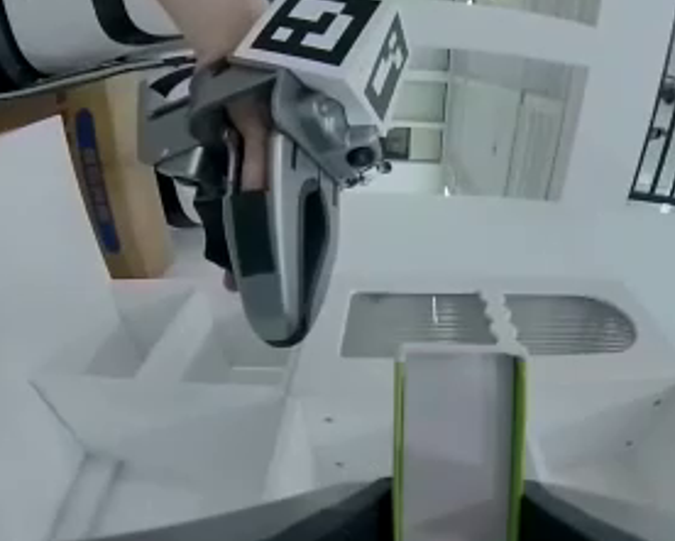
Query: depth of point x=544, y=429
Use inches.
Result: 19.7 inches from the camera.
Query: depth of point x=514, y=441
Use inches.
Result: 3.2 inches from the camera.
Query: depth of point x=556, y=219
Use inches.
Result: 66.5 inches from the camera.
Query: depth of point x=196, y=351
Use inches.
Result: 29.4 inches from the camera.
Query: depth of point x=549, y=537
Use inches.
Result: 2.6 inches from the camera.
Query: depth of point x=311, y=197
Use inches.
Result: 9.3 inches from the camera.
